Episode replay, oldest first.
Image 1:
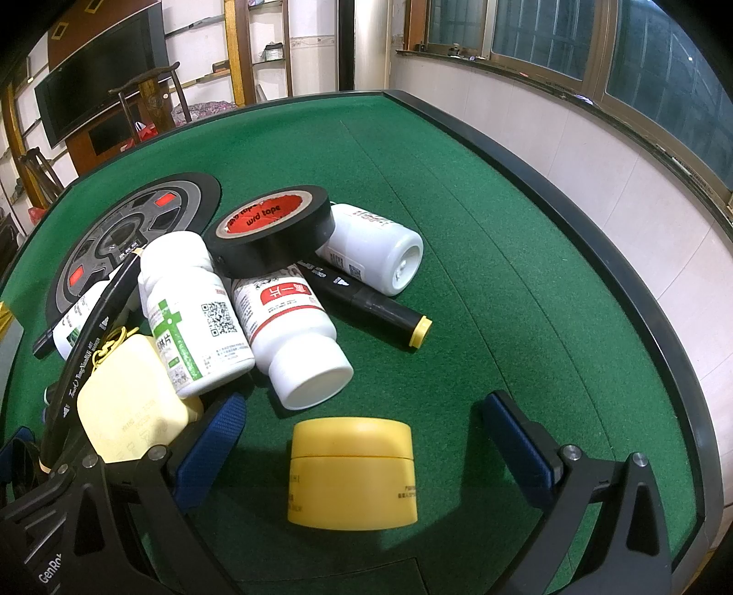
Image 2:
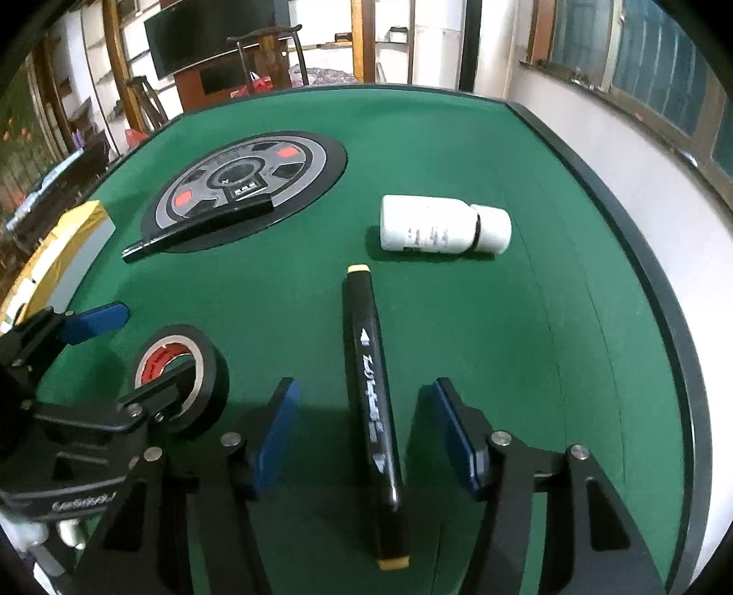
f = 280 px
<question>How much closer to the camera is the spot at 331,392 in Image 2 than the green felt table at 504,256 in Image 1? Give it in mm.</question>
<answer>39 mm.</answer>
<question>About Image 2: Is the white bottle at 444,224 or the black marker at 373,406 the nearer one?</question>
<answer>The black marker.</answer>
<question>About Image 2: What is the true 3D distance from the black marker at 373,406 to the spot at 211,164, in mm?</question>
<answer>321 mm.</answer>
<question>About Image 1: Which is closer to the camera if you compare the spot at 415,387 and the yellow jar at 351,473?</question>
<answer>The yellow jar at 351,473.</answer>
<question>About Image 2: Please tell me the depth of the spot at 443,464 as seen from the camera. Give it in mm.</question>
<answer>106 mm.</answer>
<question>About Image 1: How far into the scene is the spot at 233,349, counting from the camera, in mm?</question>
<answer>87 mm.</answer>
